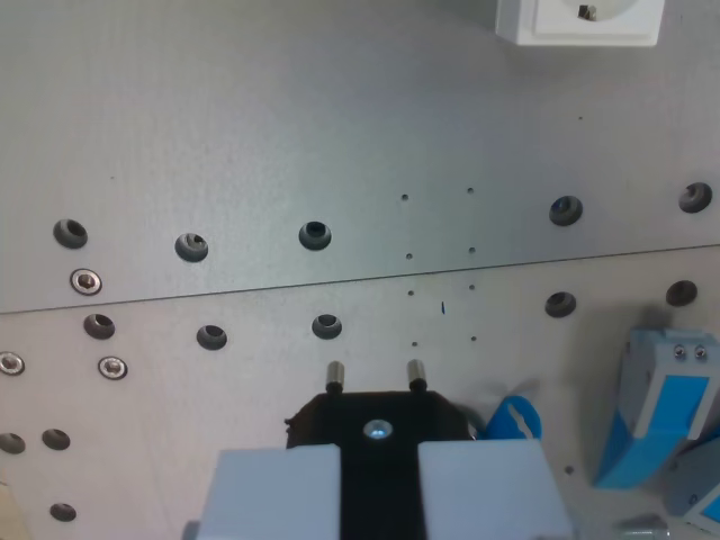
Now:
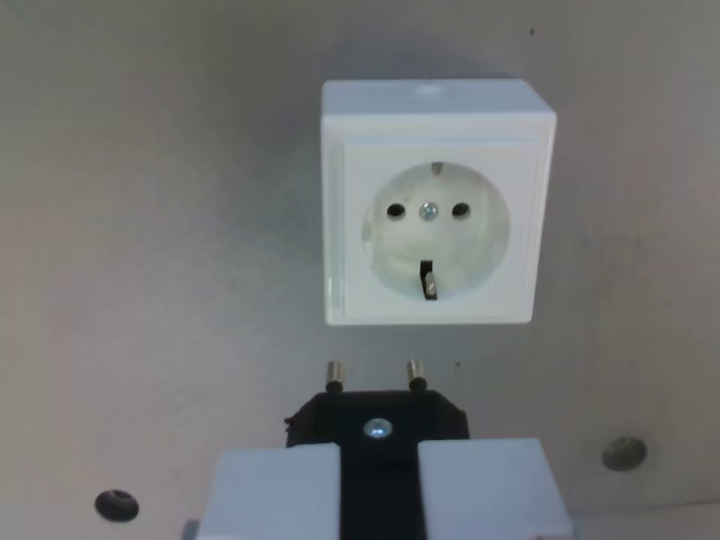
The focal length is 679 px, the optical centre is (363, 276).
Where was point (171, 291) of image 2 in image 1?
[379, 53]
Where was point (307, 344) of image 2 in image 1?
[471, 100]
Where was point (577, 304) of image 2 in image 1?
[672, 68]
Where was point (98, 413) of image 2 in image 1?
[312, 156]
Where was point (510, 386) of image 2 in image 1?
[616, 138]
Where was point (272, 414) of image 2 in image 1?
[438, 160]
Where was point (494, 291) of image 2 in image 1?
[636, 17]
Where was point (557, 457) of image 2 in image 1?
[645, 201]
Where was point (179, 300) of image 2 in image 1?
[384, 61]
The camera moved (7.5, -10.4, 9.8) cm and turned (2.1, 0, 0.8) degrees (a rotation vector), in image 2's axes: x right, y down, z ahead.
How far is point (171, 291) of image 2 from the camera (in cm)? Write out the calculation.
Match in image 1: (379, 53)
Lens distortion: small
Without the rotation = (379, 53) rotated by (-2.1, 0, -0.8) degrees = (376, 80)
Disparity in y = 80 - 291 = -211 px
Pixels from centre = 80 - 276 = -196 px
Depth = (focal length * move down - pixels from centre * move ahead) / disparity = (679 * (-10.4) - (-196) * 9.8) / (-211) = (-7061.6 - (-1920.8)) / (-211) = -5140.8 / (-211) = 24.4 cm
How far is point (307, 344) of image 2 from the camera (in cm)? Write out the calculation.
Match in image 1: (471, 100)
Lens distortion: small
Without the rotation = (471, 100) rotated by (-2.1, 0, -0.8) degrees = (468, 125)
Disparity in y = 125 - 344 = -219 px
Pixels from centre = 125 - 276 = -151 px
Depth = (focal length * move down - pixels from centre * move ahead) / disparity = (679 * (-10.4) - (-151) * 9.8) / (-219) = (-7061.6 - (-1479.8)) / (-219) = -5581.8 / (-219) = 25.5 cm
